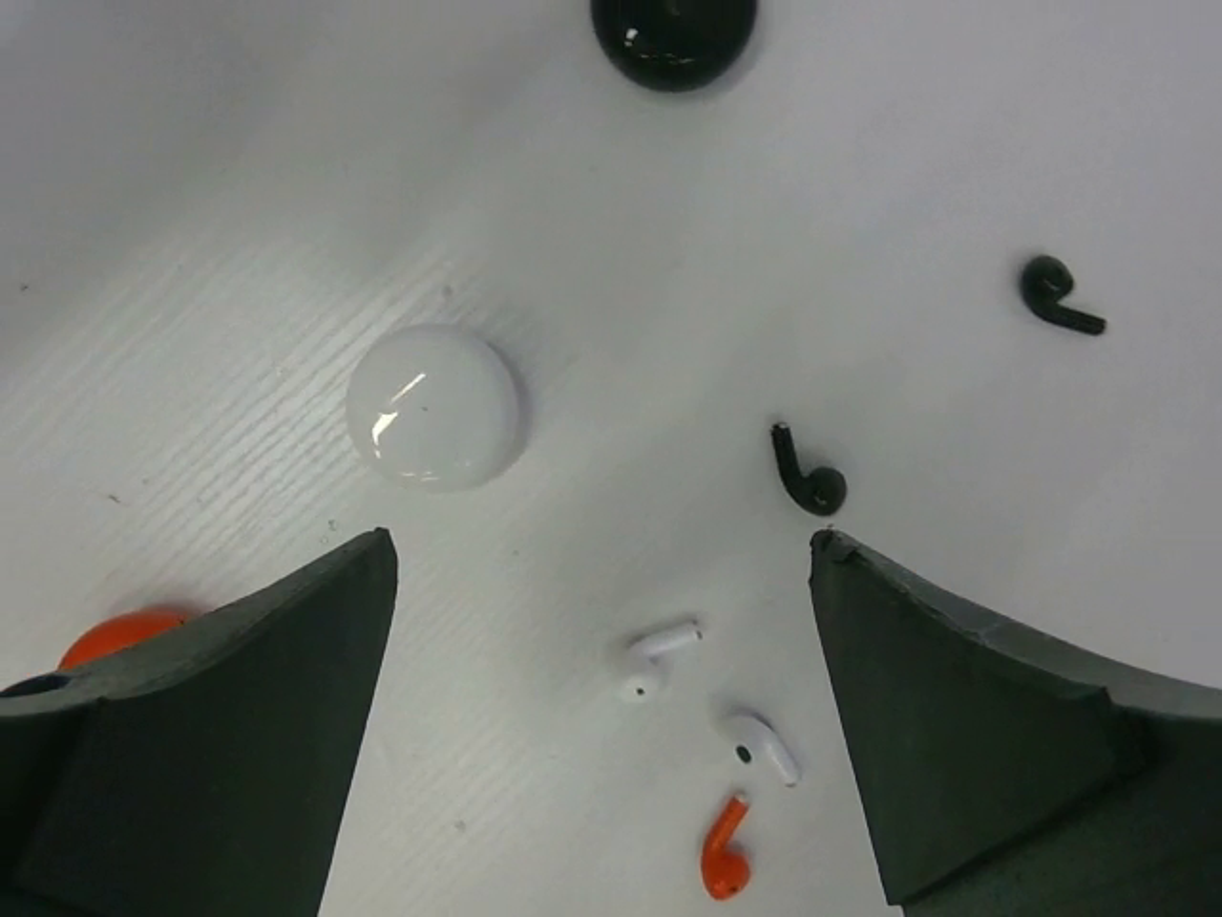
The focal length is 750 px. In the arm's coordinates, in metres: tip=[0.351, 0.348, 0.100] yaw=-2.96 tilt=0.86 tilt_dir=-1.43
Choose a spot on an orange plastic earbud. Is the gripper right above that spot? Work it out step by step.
Orange plastic earbud: at (722, 864)
Where the gripper would land: (592, 506)
Offset right in the image: about 0.042 m
Offset up in the image: about -0.114 m
Image right, in the arm's axes = (cos(yaw), sin(yaw)) = (cos(-2.96), sin(-2.96)) = (-0.984, -0.181)
Image up, in the arm's axes = (-sin(yaw), cos(yaw)) = (0.181, -0.984)
Move = offset right * image right + offset up * image up = 0.042 * (-0.984, -0.181) + (-0.114) * (0.181, -0.984) = (-0.062, 0.105) m
Target = tip + move = (0.351, 0.348) + (-0.062, 0.105) = (0.289, 0.453) m
Distance to move = sqrt((-0.062)^2 + 0.105^2) = 0.122 m
Lined up (within 0.02 m)? 0.122 >= 0.02, so no
